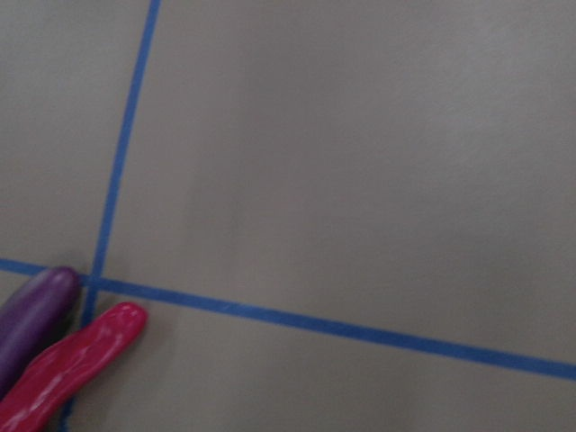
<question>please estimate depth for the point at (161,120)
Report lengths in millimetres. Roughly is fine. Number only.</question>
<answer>342</answer>
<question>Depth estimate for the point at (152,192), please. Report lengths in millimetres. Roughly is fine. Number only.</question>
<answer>331</answer>
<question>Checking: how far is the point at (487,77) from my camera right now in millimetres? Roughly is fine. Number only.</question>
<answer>300</answer>
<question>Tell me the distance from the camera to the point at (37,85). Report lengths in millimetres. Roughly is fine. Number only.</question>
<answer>372</answer>
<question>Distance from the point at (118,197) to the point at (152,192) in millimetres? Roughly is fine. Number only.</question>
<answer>30</answer>
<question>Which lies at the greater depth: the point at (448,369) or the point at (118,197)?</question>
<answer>point at (118,197)</answer>
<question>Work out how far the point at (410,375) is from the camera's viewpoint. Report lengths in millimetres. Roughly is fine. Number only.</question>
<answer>272</answer>
